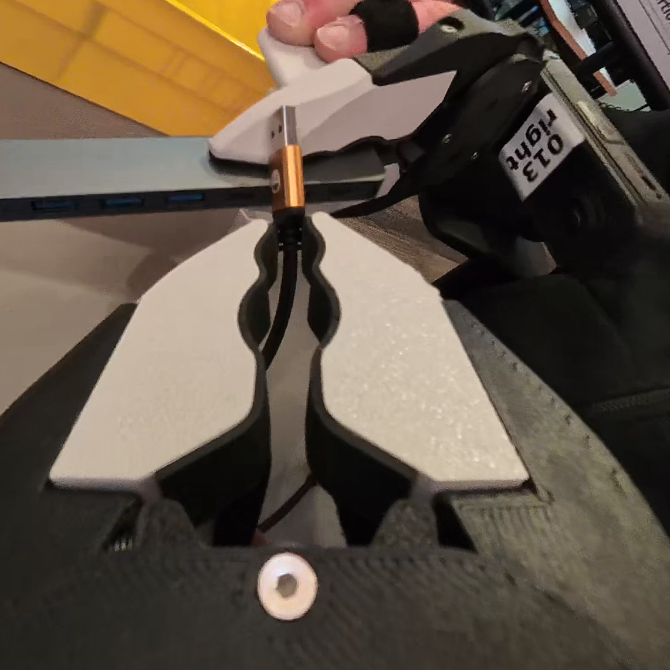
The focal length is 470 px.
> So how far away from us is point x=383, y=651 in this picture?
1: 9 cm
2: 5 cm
2
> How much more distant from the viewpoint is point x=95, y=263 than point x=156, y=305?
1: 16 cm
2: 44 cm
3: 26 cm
1
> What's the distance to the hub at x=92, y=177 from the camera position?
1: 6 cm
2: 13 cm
2
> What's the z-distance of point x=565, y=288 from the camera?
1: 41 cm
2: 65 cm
1
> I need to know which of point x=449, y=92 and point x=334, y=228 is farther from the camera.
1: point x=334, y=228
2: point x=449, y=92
2
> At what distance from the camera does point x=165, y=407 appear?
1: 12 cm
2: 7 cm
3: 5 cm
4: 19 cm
2
